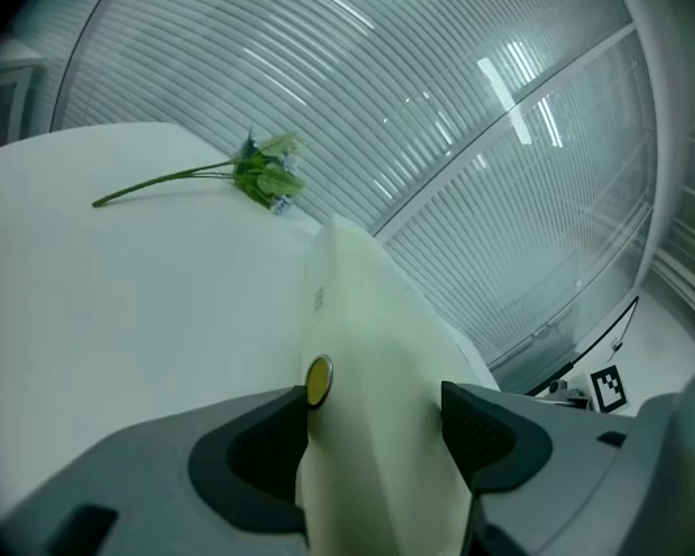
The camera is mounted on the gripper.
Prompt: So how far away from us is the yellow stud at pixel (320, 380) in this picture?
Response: About 10 centimeters.

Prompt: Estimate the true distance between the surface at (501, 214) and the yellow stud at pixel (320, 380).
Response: About 64 centimeters.

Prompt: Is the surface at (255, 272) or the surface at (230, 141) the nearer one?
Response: The surface at (255, 272).

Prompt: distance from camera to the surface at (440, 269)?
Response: About 56 centimeters.

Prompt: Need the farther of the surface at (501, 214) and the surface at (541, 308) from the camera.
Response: The surface at (541, 308).

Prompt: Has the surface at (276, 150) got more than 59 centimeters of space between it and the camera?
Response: No.

